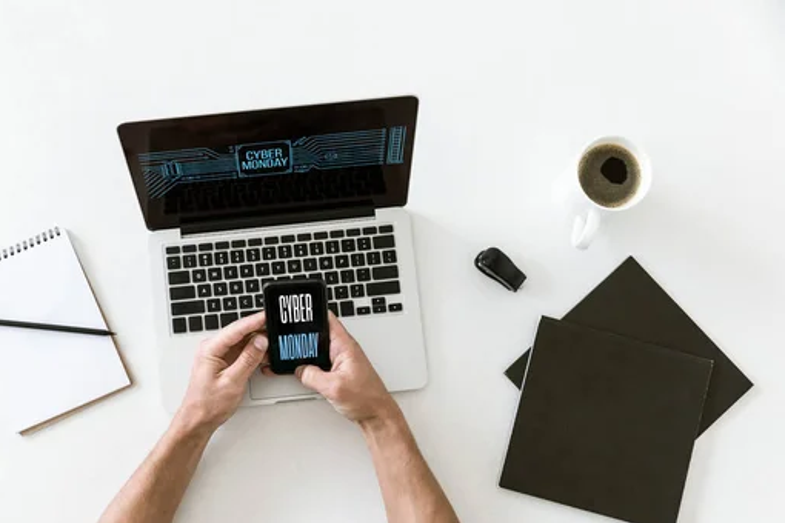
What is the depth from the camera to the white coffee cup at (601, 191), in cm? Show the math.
Opposite edges: (569, 239), (651, 167)
Actual size across the line of sight ≈ 15.0 cm
Apparent size = √((651 − 569)² + (239 − 167)²) = 109 px
Focal length ≈ 750 px
Depth = focal length × actual size ÷ apparent size = 750 × 15.0 ÷ 109 = 103.2 cm
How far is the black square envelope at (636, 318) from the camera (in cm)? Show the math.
Opposite edges: (577, 302), (701, 433)
Actual size across the line of sight ≈ 25.9 cm
Apparent size = √((701 − 577)² + (433 − 302)²) = 180 px
Depth = focal length × actual size ÷ apparent size = 750 × 25.9 ÷ 180 = 107.9 cm
